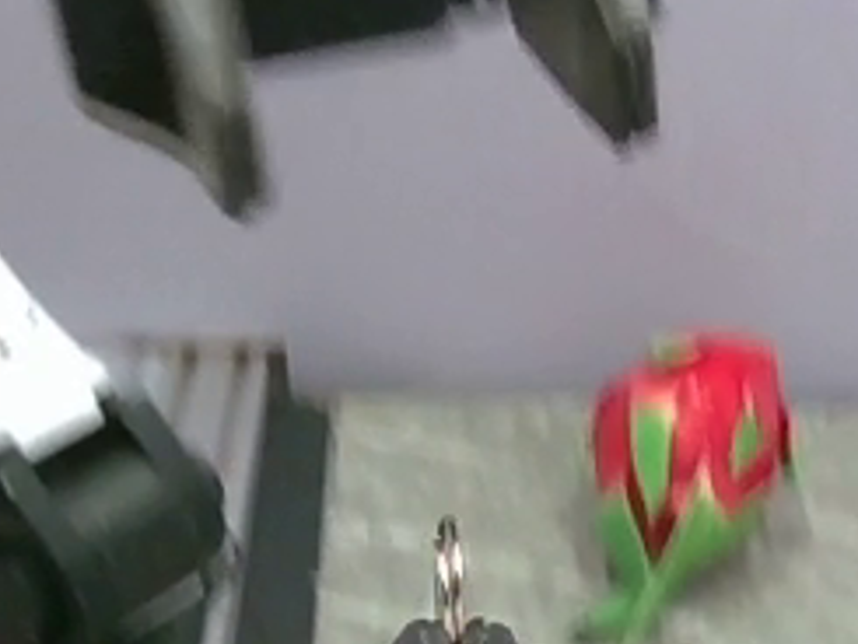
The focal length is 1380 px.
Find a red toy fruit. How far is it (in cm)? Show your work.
Pixel: (691, 442)
Edges: (597, 485), (775, 494)
Span in pixels = sqrt((775 - 597)^2 + (494 - 485)^2) = 178 px
Real span ≈ 8.5 cm
Distance from the camera = focal length * real span / span in pixels = 1380 * 8.5 / 178 = 65.9 cm
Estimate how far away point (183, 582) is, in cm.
50.4
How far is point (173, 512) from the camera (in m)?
0.490
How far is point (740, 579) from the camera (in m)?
0.680
